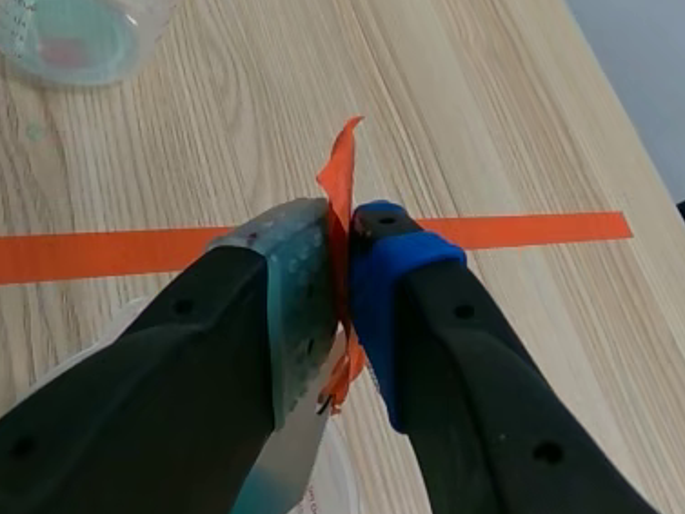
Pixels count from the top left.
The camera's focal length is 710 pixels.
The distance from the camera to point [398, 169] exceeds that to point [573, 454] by 12.4 in.
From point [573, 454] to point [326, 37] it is 14.6 in.
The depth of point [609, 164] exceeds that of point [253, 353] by 14.4 in.
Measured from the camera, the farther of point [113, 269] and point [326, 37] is point [326, 37].
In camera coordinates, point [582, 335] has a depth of 14.9 in.
